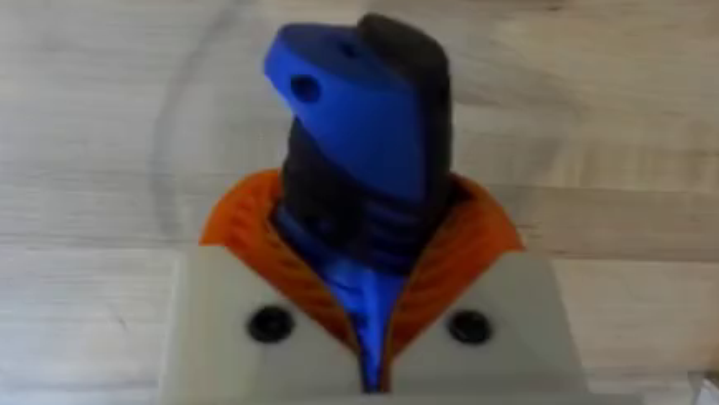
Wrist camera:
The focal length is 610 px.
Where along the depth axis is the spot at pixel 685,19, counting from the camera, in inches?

That's 14 inches.

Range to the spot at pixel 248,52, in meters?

Estimated at 0.34 meters.

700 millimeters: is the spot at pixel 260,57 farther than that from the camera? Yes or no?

no

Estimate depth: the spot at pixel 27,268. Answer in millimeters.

353 millimeters or so.

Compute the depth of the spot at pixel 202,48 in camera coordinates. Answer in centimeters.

Roughly 34 centimeters.

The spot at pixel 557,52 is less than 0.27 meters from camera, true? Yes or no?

no

